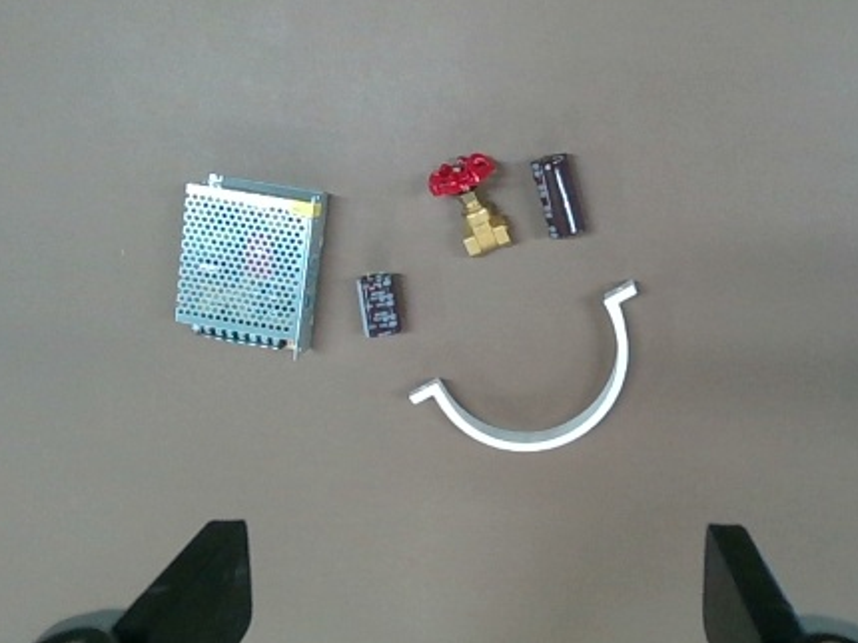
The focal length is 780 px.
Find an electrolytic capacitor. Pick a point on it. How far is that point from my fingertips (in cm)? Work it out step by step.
Where the fingertips would meet: at (476, 566), depth ≈ 16.4 cm
Electrolytic capacitor: at (559, 194), depth ≈ 58.2 cm
Forward = object depth − fingertip depth = 58.2 − 16.4 = 41.8 cm
Right of the fingertips ≈ 3.6 cm
Down from the fingertips ≈ -12.2 cm
Total distance = √(forward² + right² + down²) = √(41.8² + 3.6² + (-12.2)²) = 43.7 cm
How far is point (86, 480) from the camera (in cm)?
66.5
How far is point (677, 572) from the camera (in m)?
0.65
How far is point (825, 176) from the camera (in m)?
0.60
